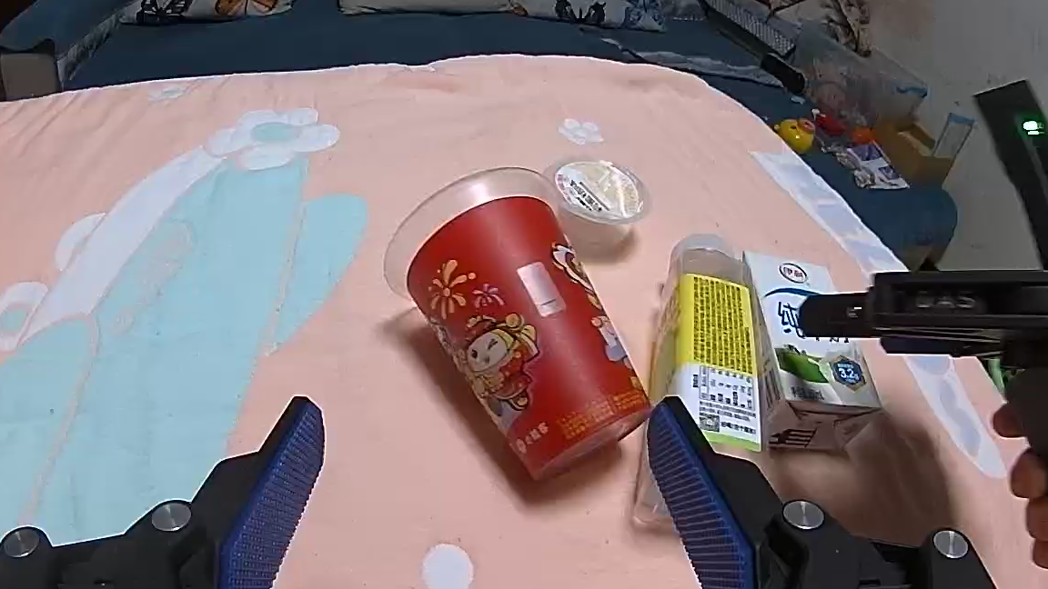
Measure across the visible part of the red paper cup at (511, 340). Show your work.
Real size ≈ 6.3 cm
Opposite edges: (459, 370), (596, 293)
Size in pixels = √((596 − 459)² + (370 − 293)²) = 157 px
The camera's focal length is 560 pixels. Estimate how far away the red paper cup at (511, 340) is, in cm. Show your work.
Distance = focal length × real size / size in pixels = 560 × 6.3 / 157 = 22.5 cm
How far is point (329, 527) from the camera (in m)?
0.200
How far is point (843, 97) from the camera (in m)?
1.437
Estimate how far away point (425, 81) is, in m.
0.486
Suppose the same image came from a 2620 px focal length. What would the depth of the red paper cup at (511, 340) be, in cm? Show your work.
Distance = focal length × real size / size in pixels = 2620 × 6.3 / 157 = 105.1 cm
